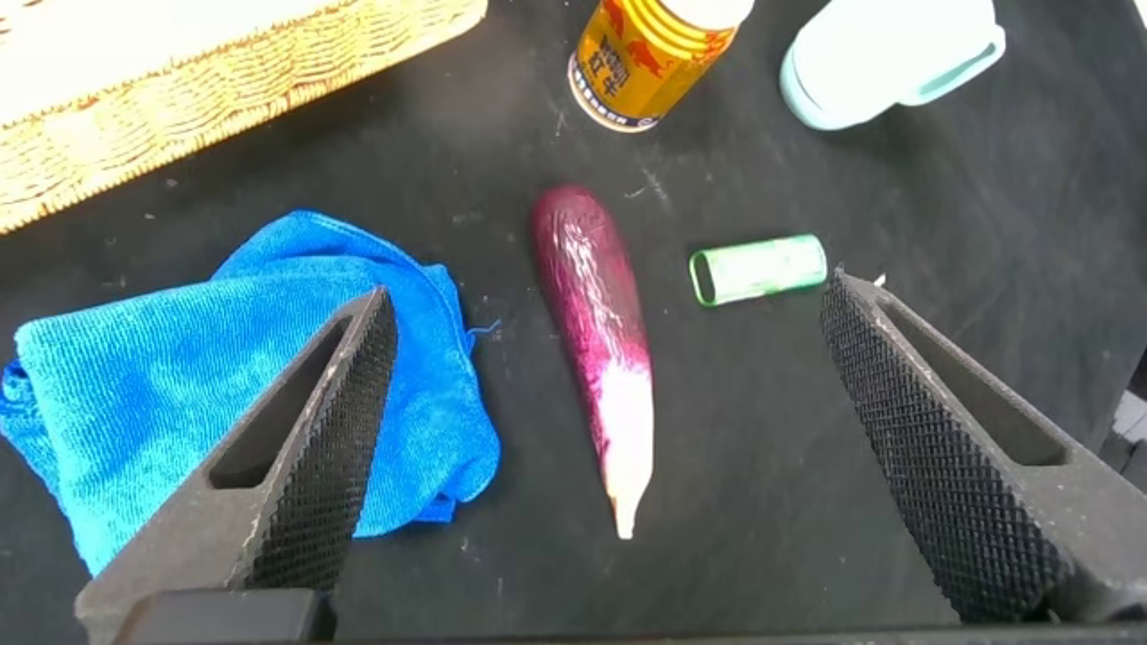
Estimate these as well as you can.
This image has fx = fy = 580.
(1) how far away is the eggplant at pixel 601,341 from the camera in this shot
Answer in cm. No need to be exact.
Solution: 27 cm
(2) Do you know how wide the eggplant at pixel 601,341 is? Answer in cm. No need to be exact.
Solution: 3 cm
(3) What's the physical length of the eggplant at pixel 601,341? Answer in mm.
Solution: 149 mm
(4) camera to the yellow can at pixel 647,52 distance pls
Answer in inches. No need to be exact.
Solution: 11 in
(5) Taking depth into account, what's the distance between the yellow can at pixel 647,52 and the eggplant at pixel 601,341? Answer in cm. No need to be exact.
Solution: 14 cm
